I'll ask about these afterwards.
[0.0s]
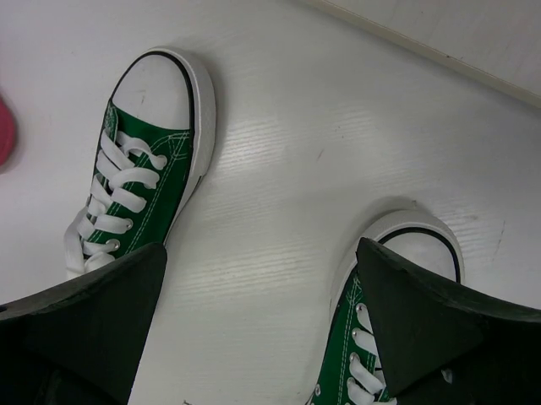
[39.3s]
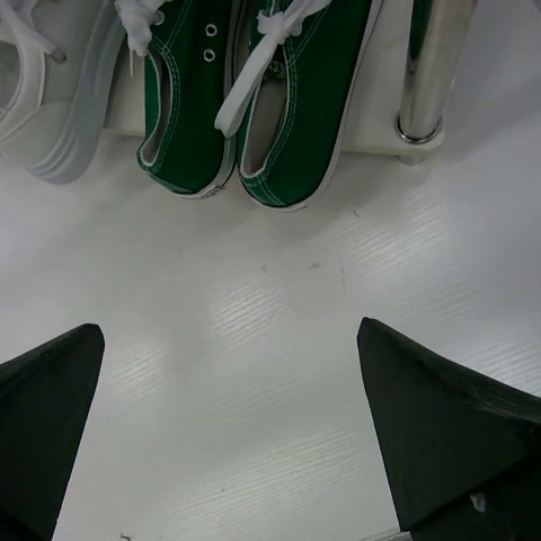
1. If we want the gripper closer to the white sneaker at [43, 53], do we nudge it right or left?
left
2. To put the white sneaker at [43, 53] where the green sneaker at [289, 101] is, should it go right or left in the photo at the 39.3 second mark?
right
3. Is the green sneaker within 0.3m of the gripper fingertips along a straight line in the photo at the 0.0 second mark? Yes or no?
yes
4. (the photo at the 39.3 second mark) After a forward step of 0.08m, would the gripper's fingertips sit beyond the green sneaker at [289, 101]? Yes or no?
no
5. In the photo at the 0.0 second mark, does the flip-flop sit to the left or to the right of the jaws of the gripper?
left
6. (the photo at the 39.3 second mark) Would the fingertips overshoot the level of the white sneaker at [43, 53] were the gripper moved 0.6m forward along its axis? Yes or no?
yes
